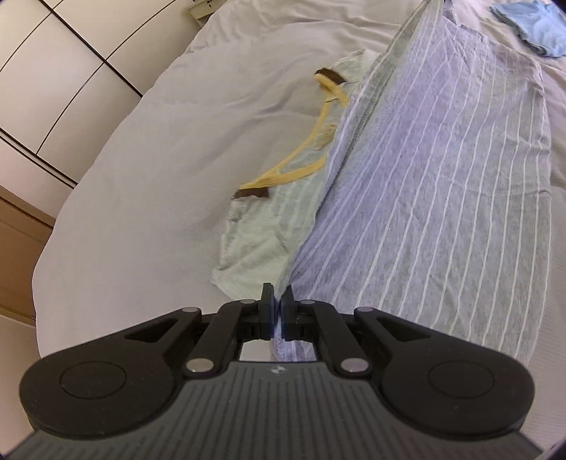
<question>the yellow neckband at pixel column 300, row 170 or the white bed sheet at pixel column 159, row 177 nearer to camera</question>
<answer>yellow neckband</answer>
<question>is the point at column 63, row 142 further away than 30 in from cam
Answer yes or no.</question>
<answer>Yes</answer>
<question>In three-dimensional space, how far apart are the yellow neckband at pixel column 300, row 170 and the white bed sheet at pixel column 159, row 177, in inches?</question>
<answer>12.4</answer>
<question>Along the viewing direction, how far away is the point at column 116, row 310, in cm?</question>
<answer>39.6</answer>
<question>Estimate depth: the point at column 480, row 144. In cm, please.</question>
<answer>24.5</answer>
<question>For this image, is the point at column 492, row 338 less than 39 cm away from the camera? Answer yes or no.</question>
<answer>Yes</answer>
